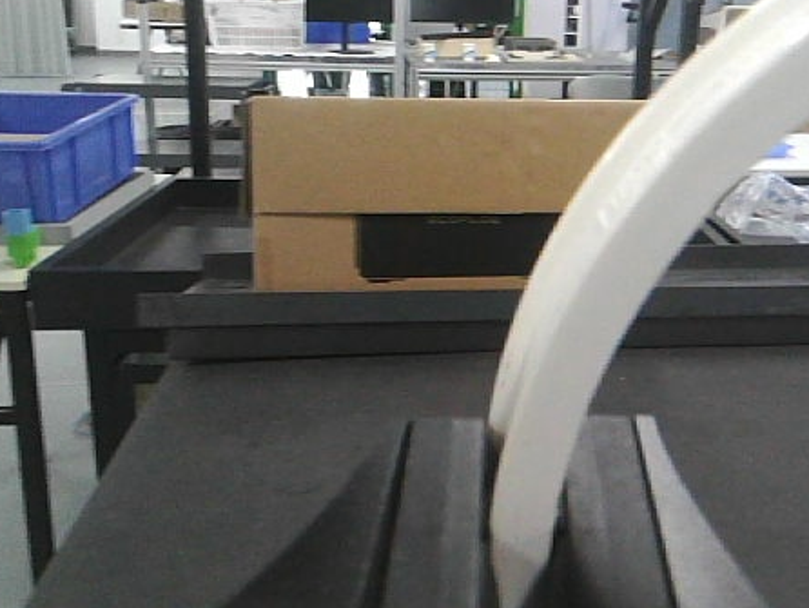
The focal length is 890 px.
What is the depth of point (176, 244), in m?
1.485
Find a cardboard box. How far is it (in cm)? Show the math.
Pixel: (381, 193)
Endpoints: (445, 100), (445, 287)
Span in the image = 287 − 100 = 187 px
Physical span ≈ 20.3 cm
Depth = focal length × physical span / span in the image = 890 × 20.3 / 187 = 96.6 cm
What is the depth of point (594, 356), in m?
0.081
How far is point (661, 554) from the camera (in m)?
0.080
